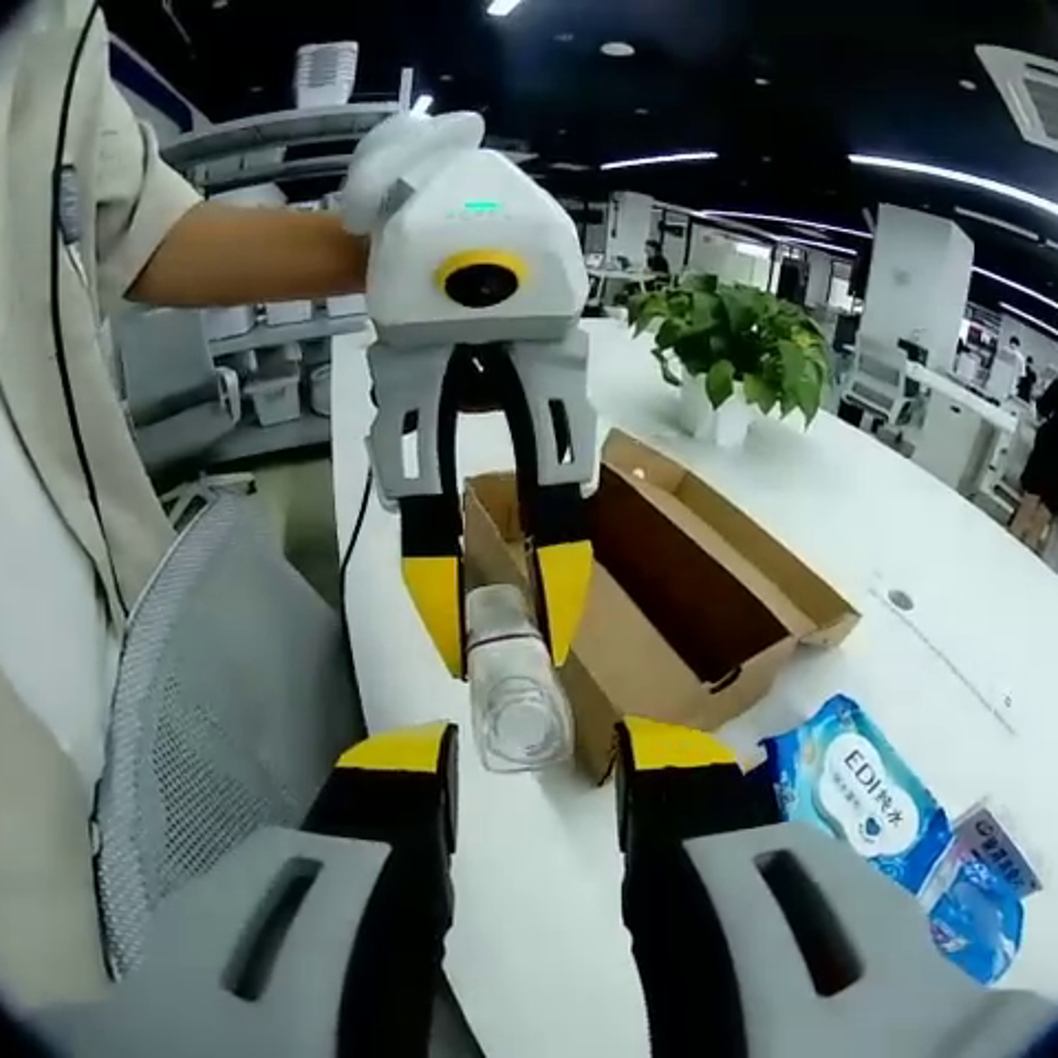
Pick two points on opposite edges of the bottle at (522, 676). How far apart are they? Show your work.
Actual size ≈ 2.6 cm
Endpoints: (470, 681), (554, 674)
Size in the image = √((554 − 470)² + (681 − 674)²) = 84 px
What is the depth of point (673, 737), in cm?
9.3
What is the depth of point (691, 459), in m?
0.725
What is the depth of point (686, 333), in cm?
67.6
